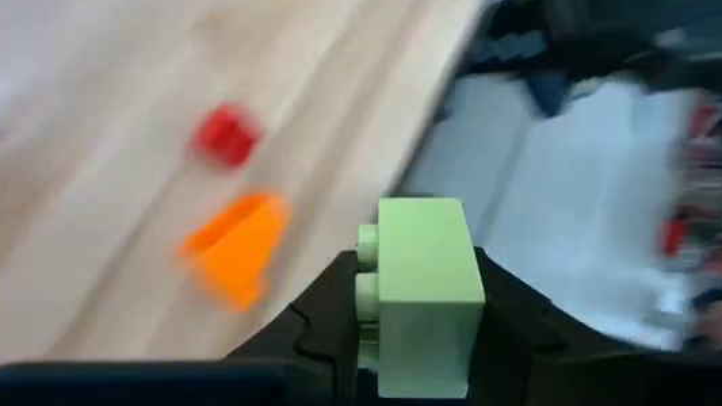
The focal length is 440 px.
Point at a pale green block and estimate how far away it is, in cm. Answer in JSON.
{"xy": [431, 288], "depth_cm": 8.0}
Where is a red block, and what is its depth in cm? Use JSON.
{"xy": [226, 138], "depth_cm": 28.0}
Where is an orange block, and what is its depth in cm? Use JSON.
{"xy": [229, 248], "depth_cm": 27.2}
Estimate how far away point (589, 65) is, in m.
0.69
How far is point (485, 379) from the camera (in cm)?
7.7
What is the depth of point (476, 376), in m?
0.08
